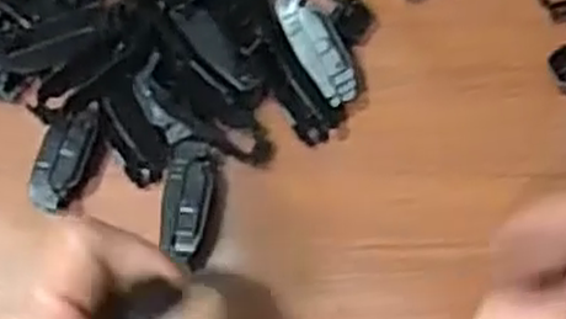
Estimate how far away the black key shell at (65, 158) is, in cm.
34.8
